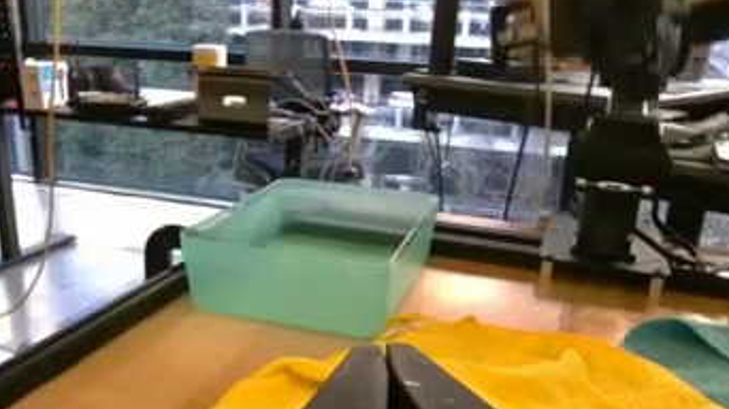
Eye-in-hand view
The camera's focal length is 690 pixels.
Operator: What's the depth of the spot at pixel (x=525, y=84) in this frame?
Robot: About 132.8 cm.
Operator: Is the spot at pixel (x=218, y=295) further back in the scene than the spot at pixel (x=33, y=220)? True or false?
Robot: false
Operator: Range to the spot at pixel (x=280, y=326)?
Robot: 57.1 cm, roughly.
Operator: Find the distance between the spot at pixel (x=33, y=220) and the spot at pixel (x=525, y=84).
Robot: Roughly 319.6 cm in a straight line.
Operator: Of the two, the spot at pixel (x=73, y=290) and the spot at pixel (x=548, y=318), which one is farther back?
Robot: It's the spot at pixel (x=73, y=290).
